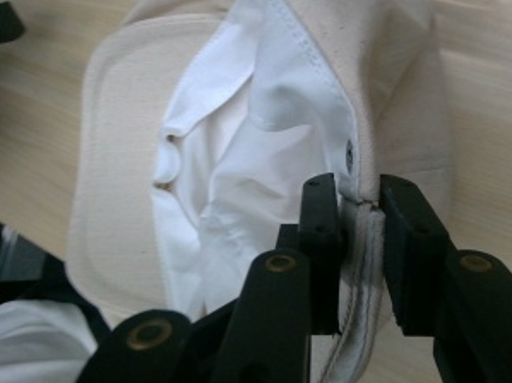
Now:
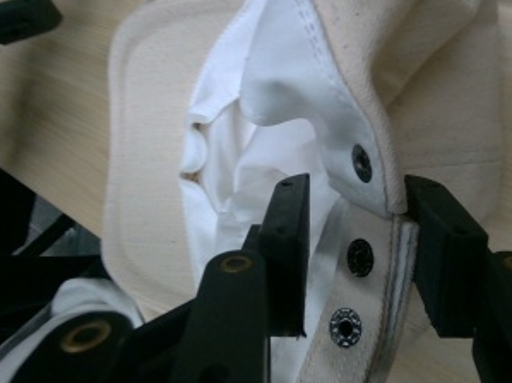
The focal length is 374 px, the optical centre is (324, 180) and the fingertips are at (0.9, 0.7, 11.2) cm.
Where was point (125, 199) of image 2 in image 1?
[93, 213]
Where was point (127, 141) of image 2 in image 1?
[98, 157]
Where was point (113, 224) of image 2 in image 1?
[80, 238]
